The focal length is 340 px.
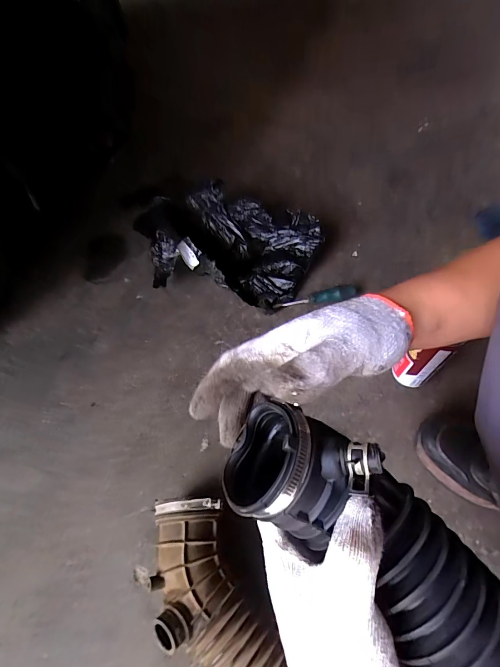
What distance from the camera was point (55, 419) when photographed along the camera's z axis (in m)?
0.620

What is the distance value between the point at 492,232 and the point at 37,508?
110.2 cm

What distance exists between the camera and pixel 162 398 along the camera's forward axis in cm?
63.0

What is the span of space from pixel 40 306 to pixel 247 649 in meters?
0.723

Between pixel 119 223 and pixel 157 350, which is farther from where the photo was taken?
pixel 119 223

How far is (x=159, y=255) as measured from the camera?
0.682 metres

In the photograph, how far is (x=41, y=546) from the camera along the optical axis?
519mm

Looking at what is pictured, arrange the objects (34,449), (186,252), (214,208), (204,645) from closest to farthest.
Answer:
(204,645) < (34,449) < (186,252) < (214,208)

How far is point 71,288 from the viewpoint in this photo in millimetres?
785

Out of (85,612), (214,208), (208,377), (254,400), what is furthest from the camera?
(214,208)

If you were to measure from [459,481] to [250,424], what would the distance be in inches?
16.47

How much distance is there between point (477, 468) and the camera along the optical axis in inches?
19.25

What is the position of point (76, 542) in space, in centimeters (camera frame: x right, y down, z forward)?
(-26.0, 31.4, 51.8)

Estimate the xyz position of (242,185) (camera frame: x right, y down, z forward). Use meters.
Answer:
(-0.021, -0.437, 1.021)

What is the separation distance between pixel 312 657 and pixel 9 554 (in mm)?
528

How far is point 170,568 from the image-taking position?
42.5 centimetres

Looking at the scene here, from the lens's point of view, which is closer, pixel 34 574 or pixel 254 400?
pixel 254 400

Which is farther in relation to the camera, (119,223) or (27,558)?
(119,223)

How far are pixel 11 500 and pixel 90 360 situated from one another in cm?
25.9

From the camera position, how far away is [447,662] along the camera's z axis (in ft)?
0.667

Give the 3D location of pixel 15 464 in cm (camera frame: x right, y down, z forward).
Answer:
(-39.4, 22.1, 58.0)

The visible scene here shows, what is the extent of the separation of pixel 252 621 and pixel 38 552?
340 millimetres

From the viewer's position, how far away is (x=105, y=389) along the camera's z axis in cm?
64.6
